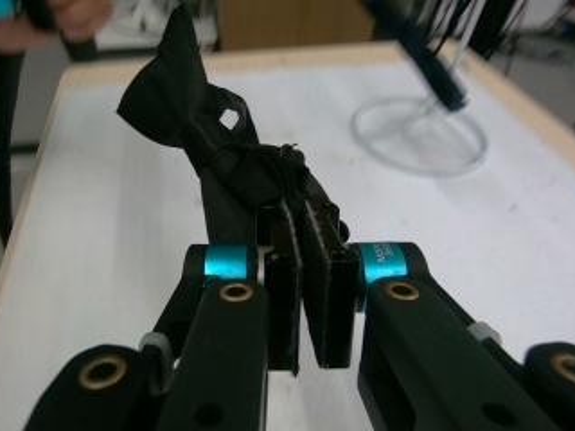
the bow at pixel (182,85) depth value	13.6 centimeters
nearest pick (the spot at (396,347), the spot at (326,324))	the spot at (396,347)
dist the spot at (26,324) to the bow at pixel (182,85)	20.9 centimeters
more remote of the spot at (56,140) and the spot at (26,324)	the spot at (56,140)
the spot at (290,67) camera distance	51.5 centimeters
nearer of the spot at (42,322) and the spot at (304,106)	the spot at (42,322)
